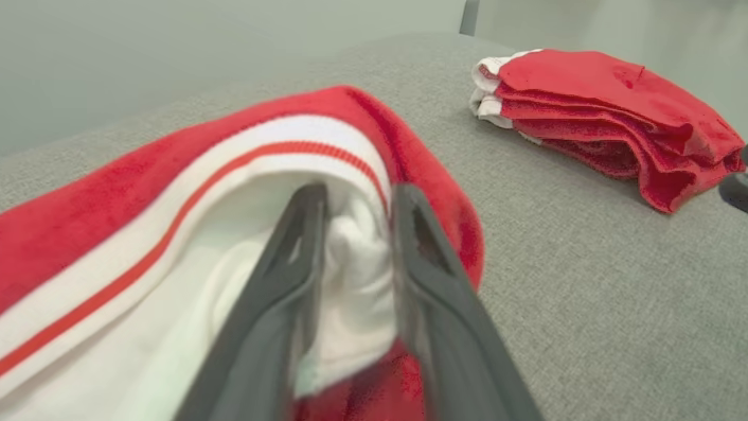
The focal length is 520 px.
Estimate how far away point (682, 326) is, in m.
0.254
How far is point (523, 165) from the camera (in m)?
0.355
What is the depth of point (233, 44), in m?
0.756
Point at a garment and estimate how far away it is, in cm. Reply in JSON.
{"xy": [583, 101], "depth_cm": 31.1}
